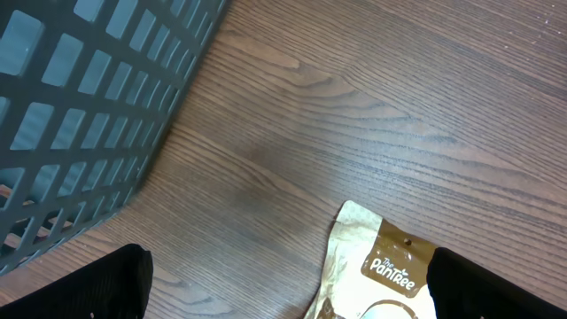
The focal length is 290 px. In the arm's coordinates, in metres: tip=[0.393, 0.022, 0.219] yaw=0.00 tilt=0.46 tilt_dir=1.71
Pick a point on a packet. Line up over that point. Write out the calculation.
Packet: at (373, 288)
Spot straight below the gripper: (297, 191)
Offset right in the image ≈ 0.079 m
Offset up in the image ≈ -0.094 m
Image right, in the arm's axes = (cos(yaw), sin(yaw)) = (cos(0.00), sin(0.00)) = (1.000, 0.000)
Image up, in the arm's axes = (-sin(yaw), cos(yaw)) = (0.000, 1.000)
Move = offset right * image right + offset up * image up = 0.079 * (1.000, 0.000) + (-0.094) * (0.000, 1.000) = (0.079, -0.094) m
Target = tip + move = (0.393, 0.022) + (0.079, -0.094) = (0.472, -0.072) m
Distance to move = sqrt(0.079^2 + (-0.094)^2) = 0.123 m
Lined up already (within 0.02 m)? 0.123 >= 0.02, so no
